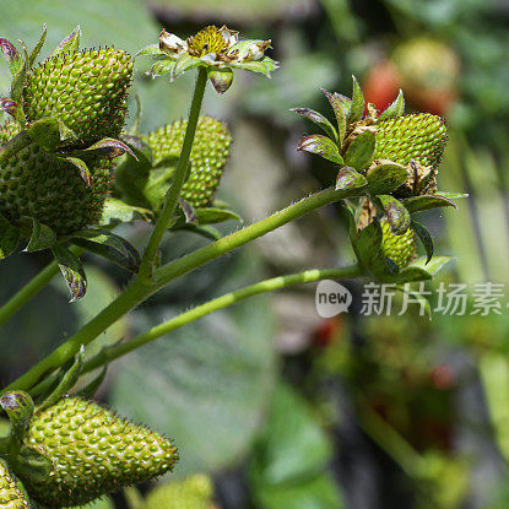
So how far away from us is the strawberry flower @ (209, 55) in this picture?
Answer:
19.1cm.
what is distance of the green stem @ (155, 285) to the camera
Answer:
20.5cm.
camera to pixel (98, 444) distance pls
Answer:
20.5cm.
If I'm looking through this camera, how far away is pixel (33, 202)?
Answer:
20.1cm.
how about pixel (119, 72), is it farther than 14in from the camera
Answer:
No.
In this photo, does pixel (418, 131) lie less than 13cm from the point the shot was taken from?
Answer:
No.
